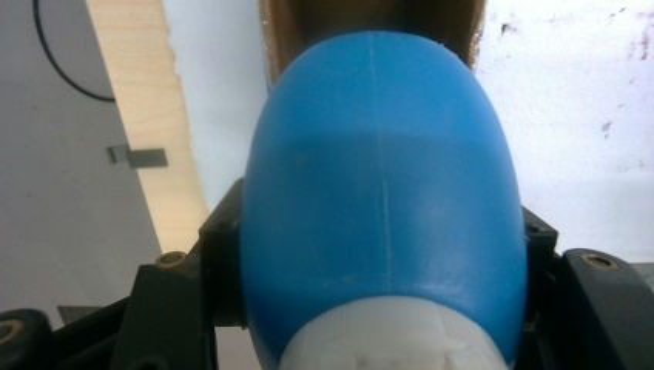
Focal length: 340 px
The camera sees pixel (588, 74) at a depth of 30.7cm.
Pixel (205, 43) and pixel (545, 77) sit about 32.1cm from each other.
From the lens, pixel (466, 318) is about 5.9cm away.
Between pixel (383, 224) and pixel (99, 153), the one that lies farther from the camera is pixel (99, 153).
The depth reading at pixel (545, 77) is 31.0cm.
